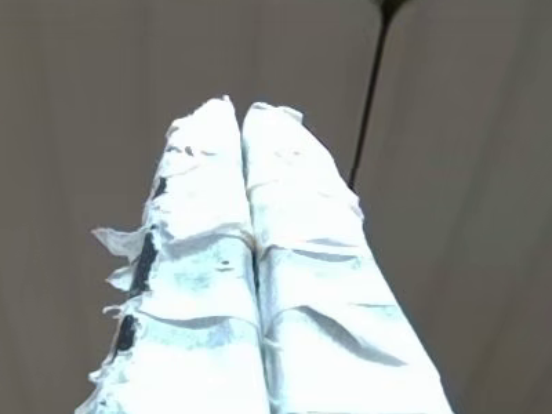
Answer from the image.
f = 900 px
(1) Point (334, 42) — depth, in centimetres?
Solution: 36 cm
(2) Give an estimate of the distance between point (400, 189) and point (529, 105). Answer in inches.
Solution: 3 in
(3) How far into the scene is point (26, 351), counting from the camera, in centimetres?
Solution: 54 cm
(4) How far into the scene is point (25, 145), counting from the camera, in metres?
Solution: 0.40 m
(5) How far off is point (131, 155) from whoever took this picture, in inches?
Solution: 16 in
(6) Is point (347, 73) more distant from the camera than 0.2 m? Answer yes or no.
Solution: Yes
